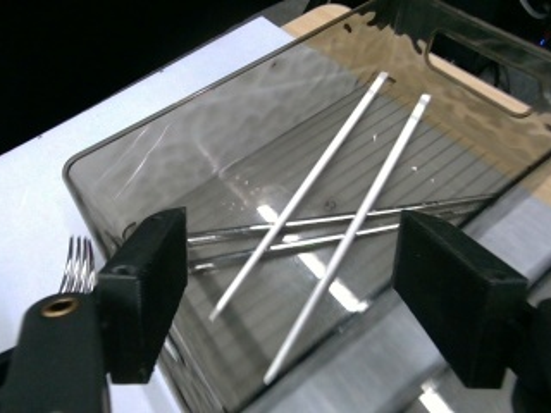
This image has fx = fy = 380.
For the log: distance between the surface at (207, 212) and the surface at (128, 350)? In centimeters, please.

Around 20 cm.

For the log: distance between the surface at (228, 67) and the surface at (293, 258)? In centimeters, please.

Around 21 cm.

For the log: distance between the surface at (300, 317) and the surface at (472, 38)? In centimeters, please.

Around 21 cm.

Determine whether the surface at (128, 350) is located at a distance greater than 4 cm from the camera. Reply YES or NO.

YES.

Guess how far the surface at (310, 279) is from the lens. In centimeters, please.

Around 23 cm.

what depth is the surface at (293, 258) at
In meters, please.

Around 0.24 m.

